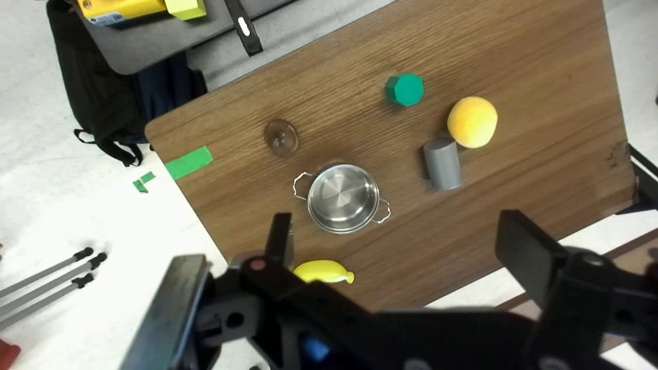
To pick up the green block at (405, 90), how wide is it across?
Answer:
Somewhere near 48 mm.
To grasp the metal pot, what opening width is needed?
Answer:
About 101 mm across.
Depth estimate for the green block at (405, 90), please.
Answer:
Around 470 mm.
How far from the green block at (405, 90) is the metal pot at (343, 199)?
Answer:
The distance is about 173 mm.
